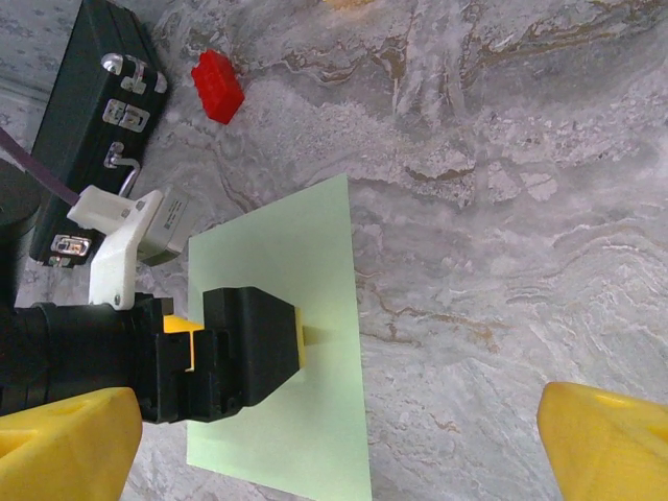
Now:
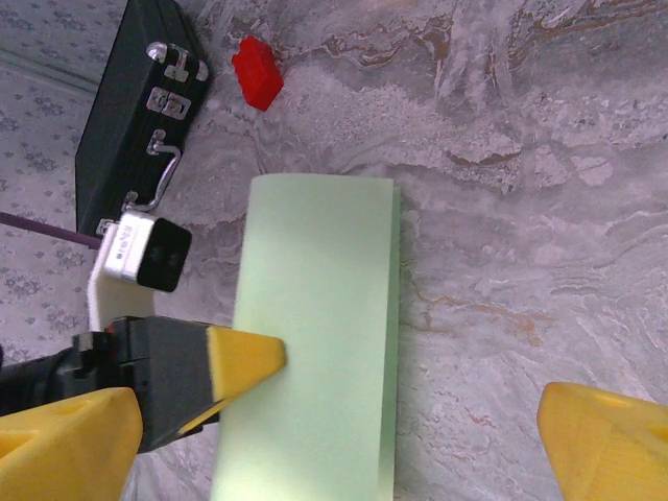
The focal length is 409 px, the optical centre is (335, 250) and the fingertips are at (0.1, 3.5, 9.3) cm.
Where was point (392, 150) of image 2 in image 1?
[354, 165]
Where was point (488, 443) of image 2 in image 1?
[454, 447]
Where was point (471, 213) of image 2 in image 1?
[430, 226]
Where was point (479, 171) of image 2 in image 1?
[437, 186]
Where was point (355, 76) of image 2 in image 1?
[315, 92]
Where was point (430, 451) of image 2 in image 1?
[399, 458]
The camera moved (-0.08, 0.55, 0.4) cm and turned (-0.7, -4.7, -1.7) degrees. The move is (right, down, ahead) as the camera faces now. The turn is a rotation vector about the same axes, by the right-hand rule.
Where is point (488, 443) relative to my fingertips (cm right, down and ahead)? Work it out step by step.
Match in image 1: (454, 447)
Lens distortion: small
Corrected for the turn = (454, 447) rotated by (0.7, 4.7, 1.7) degrees = (484, 450)
Shift in y = 450 - 443 = 7 px, too small to triangulate
Estimated depth ~ 18.2 cm
Right of the camera = (x - centre x) * depth / focal length = (488 - 335) * 18.2 / 409 = 6.8 cm
Down from the camera = (y - centre y) * depth / focal length = (443 - 250) * 18.2 / 409 = 8.6 cm
From the fingertips = (right, down, depth) - fingertips = (6.8, 8.6, 18.2) - (0.1, 3.5, 9.3) = (6.7, 5.1, 8.9) cm
If I closed now, would that point be between the fingertips? no
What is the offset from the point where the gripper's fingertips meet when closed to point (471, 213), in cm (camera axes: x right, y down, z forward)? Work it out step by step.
Match in image 1: (430, 226)
Lens distortion: small
Corrected for the turn = (430, 226) rotated by (0.7, 4.7, 1.7) degrees = (467, 224)
Shift in y = 224 - 213 = 11 px
Pixels from centre = 224 - 250 = -26 px
Depth = (focal length * move down - pixels from centre * move ahead) / shift = (409 * 0.55 - (-26) * 0.4) / 11 = (224.95 - (-10.4)) / 11 = 235.35 / 11 = 21.4 cm
Right of the camera = (x - centre x) * depth / focal length = (471 - 335) * 21.4 / 409 = 7.1 cm
Down from the camera = (y - centre y) * depth / focal length = (213 - 250) * 21.4 / 409 = -1.9 cm
From the fingertips = (right, down, depth) - fingertips = (7.1, -1.9, 21.4) - (0.1, 3.5, 9.3) = (7.0, -5.4, 12.1) cm
If I closed now, would that point be between the fingertips? no
